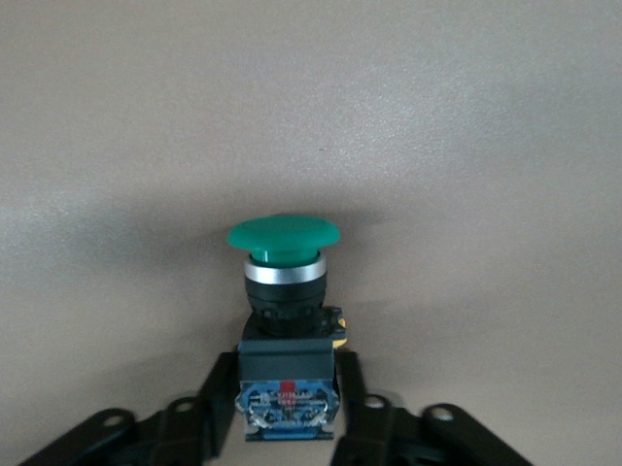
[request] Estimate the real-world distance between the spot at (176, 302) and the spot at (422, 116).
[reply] 4.9 inches
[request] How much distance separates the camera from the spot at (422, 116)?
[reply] 5.8 inches
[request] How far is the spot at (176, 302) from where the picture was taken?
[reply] 6.2 inches
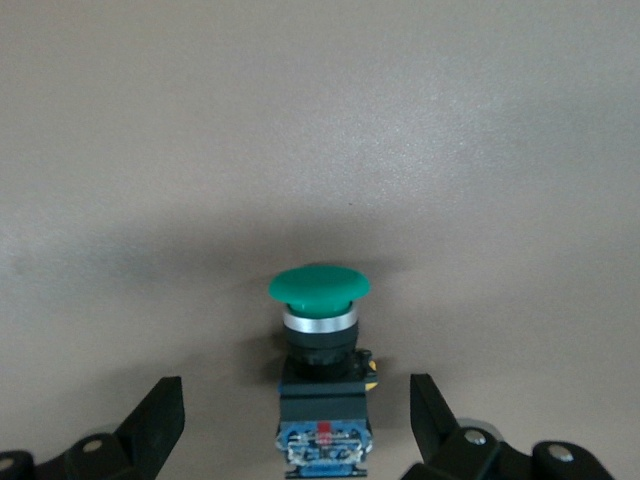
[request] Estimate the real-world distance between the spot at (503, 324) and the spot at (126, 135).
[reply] 7.2 inches
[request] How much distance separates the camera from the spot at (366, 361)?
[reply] 6.4 inches
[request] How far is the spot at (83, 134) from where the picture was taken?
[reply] 6.4 inches
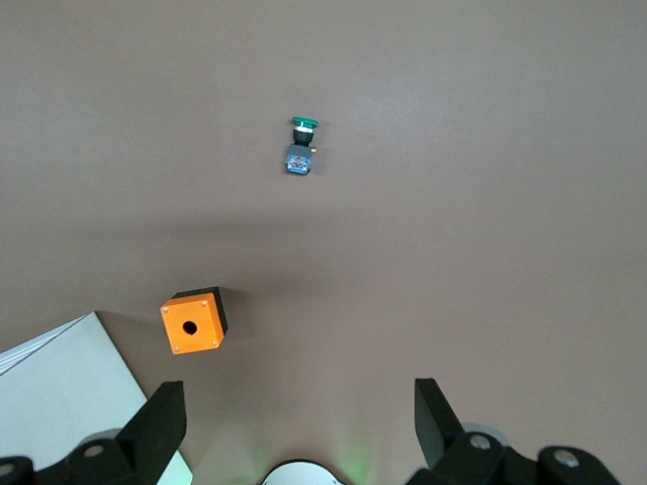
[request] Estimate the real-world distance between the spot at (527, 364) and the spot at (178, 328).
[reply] 22.6 inches
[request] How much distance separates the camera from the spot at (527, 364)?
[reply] 26.1 inches
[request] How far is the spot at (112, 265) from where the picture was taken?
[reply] 24.6 inches
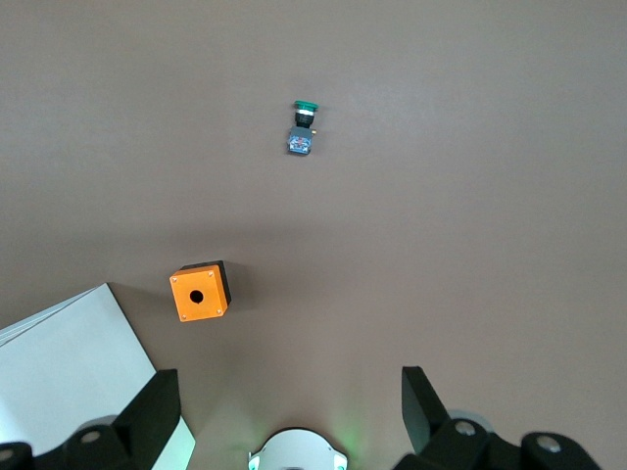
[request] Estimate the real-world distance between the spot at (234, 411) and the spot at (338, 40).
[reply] 26.7 inches
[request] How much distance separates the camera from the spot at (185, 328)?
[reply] 26.9 inches
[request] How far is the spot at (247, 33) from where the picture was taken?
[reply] 22.8 inches
